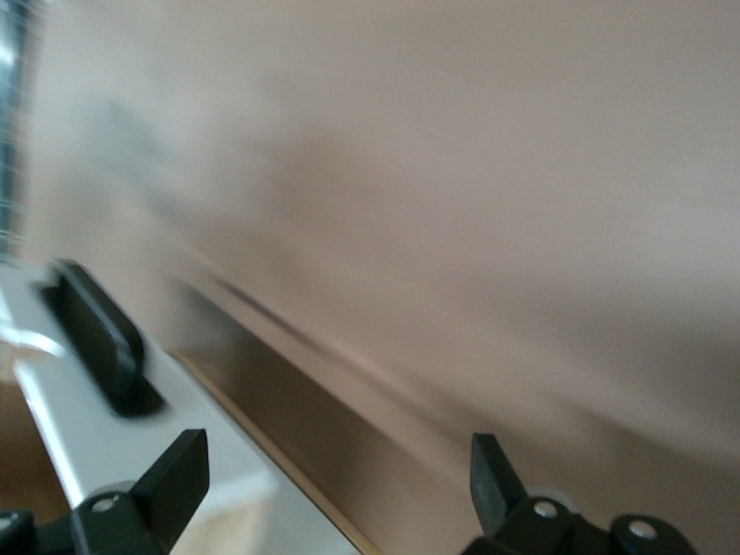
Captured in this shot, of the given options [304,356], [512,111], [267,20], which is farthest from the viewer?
[267,20]

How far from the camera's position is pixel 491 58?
0.269 m

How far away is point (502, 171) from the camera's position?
0.263 meters

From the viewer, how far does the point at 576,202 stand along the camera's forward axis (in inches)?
9.20

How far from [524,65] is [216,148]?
1.163ft

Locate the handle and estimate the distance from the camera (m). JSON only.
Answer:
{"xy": [97, 335], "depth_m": 0.263}

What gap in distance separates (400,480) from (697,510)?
171mm

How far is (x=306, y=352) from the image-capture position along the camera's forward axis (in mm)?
380

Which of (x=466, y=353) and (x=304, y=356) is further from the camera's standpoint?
(x=304, y=356)

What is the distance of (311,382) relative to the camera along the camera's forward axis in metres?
0.374

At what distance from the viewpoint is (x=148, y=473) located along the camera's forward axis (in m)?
0.121

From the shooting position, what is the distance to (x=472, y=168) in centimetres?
27.6

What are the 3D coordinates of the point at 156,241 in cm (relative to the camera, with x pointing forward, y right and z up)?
(59.6, -28.9, 5.1)

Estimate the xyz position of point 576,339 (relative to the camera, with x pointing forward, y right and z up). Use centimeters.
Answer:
(23.2, 10.6, -3.1)

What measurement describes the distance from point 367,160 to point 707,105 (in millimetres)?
208

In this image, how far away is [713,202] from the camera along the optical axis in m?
0.194

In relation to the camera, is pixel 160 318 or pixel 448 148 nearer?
pixel 448 148

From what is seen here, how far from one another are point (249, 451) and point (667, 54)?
0.911 feet
